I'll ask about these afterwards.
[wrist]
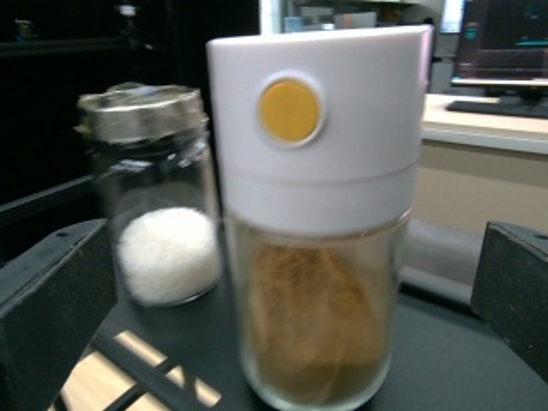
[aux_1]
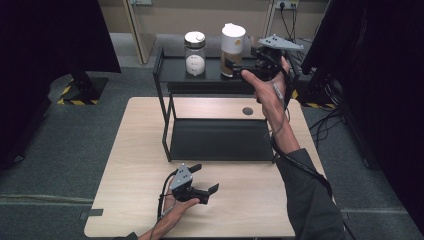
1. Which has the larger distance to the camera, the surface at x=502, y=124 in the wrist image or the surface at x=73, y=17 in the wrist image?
That's the surface at x=502, y=124 in the wrist image.
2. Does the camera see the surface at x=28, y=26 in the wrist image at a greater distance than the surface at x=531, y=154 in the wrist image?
Nope
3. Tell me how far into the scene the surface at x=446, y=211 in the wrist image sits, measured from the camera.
Maybe 1.55 metres.
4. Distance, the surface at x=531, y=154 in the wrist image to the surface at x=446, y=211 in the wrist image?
0.36 metres
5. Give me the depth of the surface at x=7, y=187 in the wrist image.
Close to 1.10 metres.
